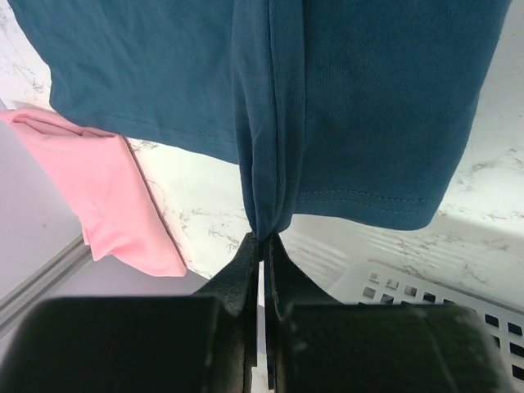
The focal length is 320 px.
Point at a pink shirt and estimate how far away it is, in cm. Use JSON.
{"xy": [106, 196], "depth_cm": 34.5}
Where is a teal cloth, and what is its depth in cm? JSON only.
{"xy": [270, 164], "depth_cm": 14.8}
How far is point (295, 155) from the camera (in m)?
0.155
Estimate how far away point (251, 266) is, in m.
0.100
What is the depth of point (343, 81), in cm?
14.3
